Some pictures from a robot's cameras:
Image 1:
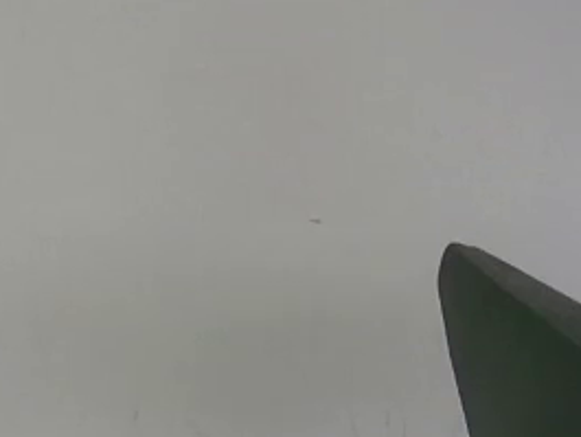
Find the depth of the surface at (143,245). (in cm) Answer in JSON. {"estimate_cm": 41.9}
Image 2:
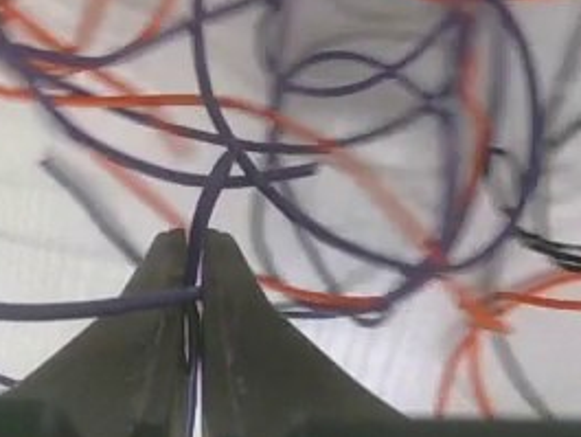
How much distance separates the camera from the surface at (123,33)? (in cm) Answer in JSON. {"estimate_cm": 19.8}
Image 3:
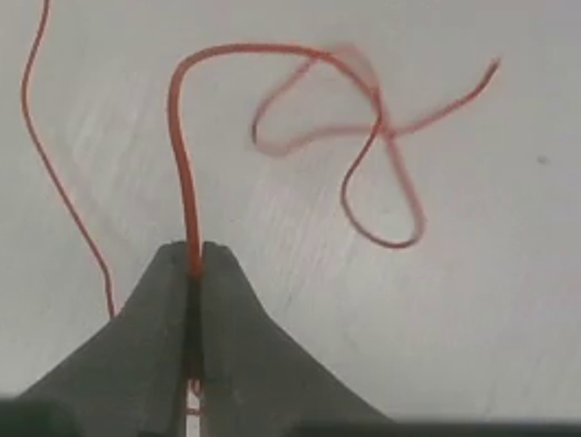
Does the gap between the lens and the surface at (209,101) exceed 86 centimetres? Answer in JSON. {"estimate": false}
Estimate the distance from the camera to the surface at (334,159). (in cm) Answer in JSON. {"estimate_cm": 36.9}
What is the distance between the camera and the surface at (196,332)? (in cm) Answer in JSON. {"estimate_cm": 10.1}
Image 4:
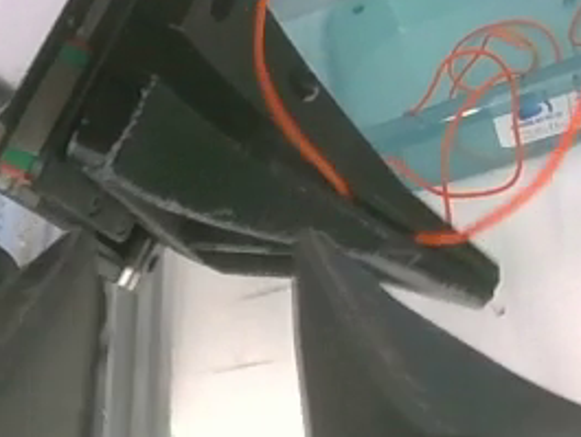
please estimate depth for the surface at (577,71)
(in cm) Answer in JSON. {"estimate_cm": 38.2}
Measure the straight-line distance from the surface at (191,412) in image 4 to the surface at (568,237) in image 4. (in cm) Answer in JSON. {"estimate_cm": 20.9}
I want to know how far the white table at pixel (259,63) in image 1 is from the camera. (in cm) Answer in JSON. {"estimate_cm": 47.7}
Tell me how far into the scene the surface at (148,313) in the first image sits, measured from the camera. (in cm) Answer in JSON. {"estimate_cm": 40.2}
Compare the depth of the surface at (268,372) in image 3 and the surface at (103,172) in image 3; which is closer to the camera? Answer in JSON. {"estimate": "surface at (268,372) in image 3"}
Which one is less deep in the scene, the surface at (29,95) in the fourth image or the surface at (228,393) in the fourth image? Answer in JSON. {"estimate": "surface at (29,95) in the fourth image"}
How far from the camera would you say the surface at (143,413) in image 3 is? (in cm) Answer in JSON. {"estimate_cm": 7.6}
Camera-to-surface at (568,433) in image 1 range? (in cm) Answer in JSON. {"estimate_cm": 10.2}
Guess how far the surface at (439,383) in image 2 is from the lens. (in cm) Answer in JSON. {"estimate_cm": 22.9}
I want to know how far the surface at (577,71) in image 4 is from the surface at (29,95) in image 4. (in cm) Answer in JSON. {"estimate_cm": 28.3}
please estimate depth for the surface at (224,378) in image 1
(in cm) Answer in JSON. {"estimate_cm": 38.8}
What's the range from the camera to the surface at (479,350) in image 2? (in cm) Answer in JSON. {"estimate_cm": 22.2}
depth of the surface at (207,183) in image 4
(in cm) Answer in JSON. {"estimate_cm": 18.4}
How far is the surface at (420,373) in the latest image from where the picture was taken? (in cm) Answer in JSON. {"estimate_cm": 8.9}
